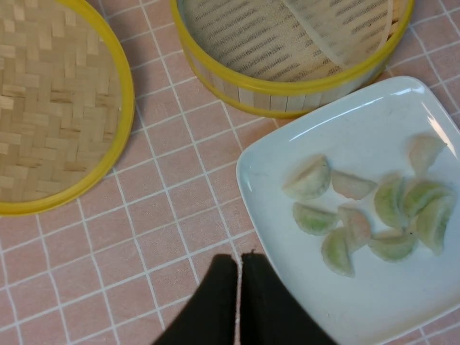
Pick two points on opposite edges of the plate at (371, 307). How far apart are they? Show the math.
True span ≈ 24.0 cm
Opposite edges: (319, 108), (438, 316)
Apparent span = √((438 − 319)² + (316 − 108)²) = 240 px
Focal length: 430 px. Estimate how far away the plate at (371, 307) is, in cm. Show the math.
Depth = focal length × true span / apparent span = 430 × 24.0 / 240 = 43.0 cm
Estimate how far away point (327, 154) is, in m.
0.47
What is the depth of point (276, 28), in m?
0.49
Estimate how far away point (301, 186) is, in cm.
45.0
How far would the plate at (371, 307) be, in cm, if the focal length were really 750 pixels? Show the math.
Depth = focal length × true span / apparent span = 750 × 24.0 / 240 = 75.0 cm
